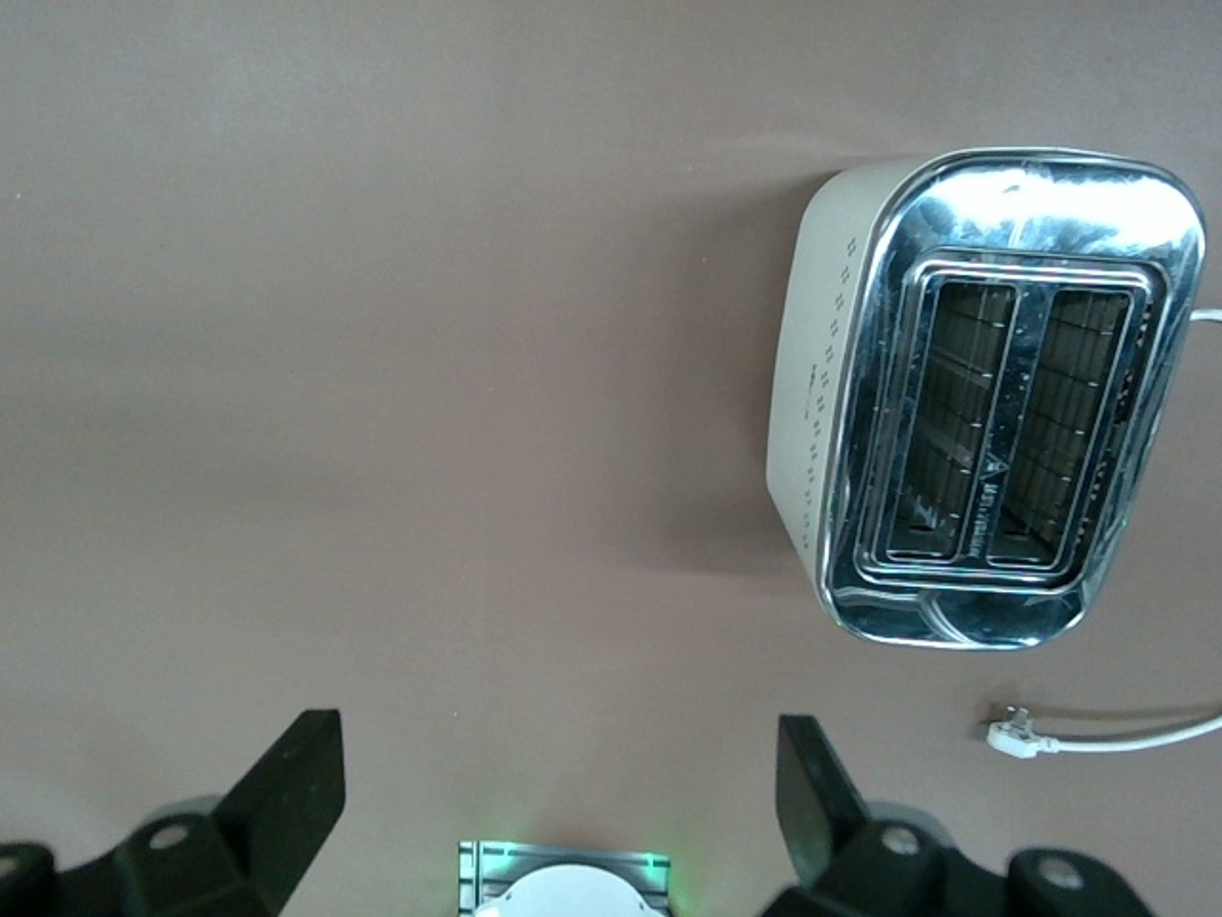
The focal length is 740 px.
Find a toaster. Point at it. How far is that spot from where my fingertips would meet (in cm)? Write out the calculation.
Where the fingertips would meet: pixel (567, 730), depth: about 16.4 cm
Toaster: pixel (990, 300), depth: about 34.4 cm
Forward = object depth - fingertip depth = 34.4 - 16.4 = 18.0 cm
Right of the fingertips: about 18.6 cm
Down from the fingertips: about -13.5 cm
Total distance = sqrt(forward^2 + right^2 + down^2) = sqrt(18.0^2 + 18.6^2 + (-13.5)^2) = 29.2 cm
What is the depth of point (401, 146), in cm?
47.8
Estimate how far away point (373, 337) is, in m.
0.520
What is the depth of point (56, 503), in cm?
56.7
